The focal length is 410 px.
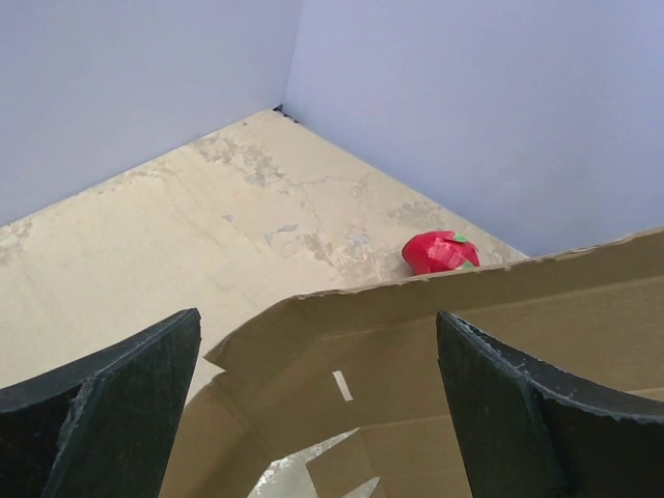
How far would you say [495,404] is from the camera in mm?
93

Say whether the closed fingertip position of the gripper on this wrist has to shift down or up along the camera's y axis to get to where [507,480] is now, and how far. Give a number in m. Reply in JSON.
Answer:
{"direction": "down", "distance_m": 0.025}

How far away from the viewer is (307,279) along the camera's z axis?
586mm

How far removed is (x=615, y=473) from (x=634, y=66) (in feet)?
2.423

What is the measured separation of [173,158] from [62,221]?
0.696 ft

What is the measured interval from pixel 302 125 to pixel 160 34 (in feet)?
1.399

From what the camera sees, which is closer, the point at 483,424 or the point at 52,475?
the point at 52,475

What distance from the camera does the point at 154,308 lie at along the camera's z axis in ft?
1.595

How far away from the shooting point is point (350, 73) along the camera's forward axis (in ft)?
2.698

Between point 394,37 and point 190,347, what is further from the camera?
point 394,37

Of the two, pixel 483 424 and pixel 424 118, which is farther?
pixel 424 118

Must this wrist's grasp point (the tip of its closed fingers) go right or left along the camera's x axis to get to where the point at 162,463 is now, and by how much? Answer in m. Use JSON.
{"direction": "left", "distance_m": 0.043}

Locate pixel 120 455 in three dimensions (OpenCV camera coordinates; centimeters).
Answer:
(-5.1, 4.7, 9.3)

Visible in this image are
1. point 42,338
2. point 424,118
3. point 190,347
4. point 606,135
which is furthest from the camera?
point 424,118

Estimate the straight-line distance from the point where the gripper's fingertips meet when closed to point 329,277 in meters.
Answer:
0.453

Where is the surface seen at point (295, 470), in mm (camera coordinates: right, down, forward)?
(-44, 222, 408)

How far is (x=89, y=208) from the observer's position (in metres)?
0.563

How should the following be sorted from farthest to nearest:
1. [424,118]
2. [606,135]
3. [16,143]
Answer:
1. [424,118]
2. [606,135]
3. [16,143]

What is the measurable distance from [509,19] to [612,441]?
0.748 metres

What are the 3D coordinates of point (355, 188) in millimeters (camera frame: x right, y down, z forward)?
(32, -123, 776)

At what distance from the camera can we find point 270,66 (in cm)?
81.7

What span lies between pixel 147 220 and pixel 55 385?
1.801ft

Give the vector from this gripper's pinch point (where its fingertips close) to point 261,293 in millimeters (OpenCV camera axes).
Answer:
(-95, 31, 399)

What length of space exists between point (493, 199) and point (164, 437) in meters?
0.798

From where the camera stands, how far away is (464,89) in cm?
73.0

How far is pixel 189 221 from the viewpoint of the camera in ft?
1.963

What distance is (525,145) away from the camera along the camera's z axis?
72.8cm
